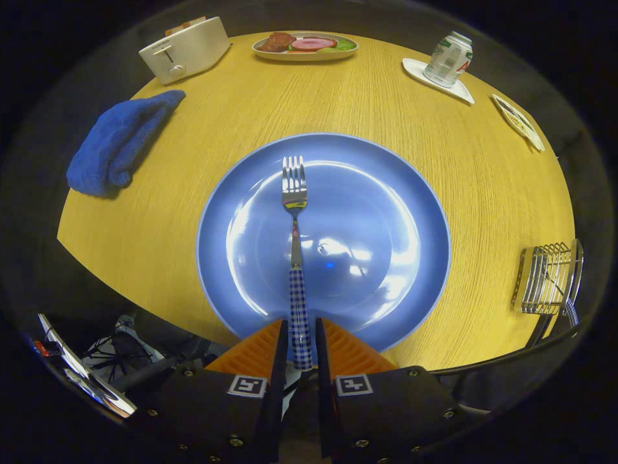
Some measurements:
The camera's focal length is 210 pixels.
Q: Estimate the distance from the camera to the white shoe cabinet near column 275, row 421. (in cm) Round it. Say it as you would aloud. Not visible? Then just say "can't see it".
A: can't see it
Q: Is a blue plate visible? (Y/N)
A: Y
Q: Depth order question: does the surface at column 161, row 353 come after the surface at column 256, row 345 going away from the camera? (Y/N)
A: Y
Q: How far do you reckon the surface at column 425, row 265 is from the surface at column 402, row 167 in cm? Round it. Say it as you would aloud.
A: Ten centimetres
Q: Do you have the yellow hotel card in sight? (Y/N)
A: N
